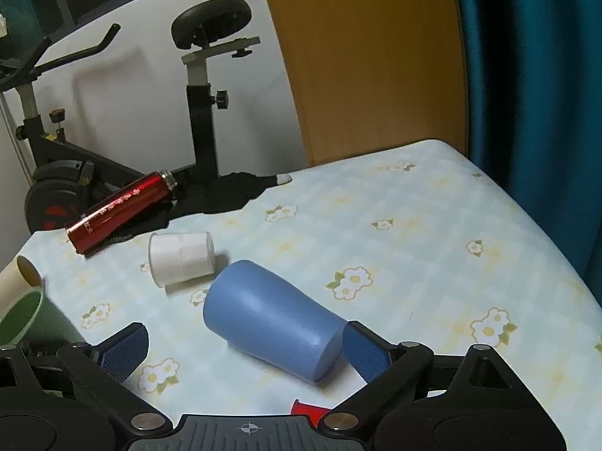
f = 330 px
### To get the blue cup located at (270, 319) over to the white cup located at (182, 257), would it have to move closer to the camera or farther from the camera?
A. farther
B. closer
A.

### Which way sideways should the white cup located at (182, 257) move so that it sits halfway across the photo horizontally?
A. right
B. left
A.

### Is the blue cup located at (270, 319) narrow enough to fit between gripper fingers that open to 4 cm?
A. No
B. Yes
A.

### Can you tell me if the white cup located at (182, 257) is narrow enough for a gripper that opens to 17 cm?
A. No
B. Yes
B.

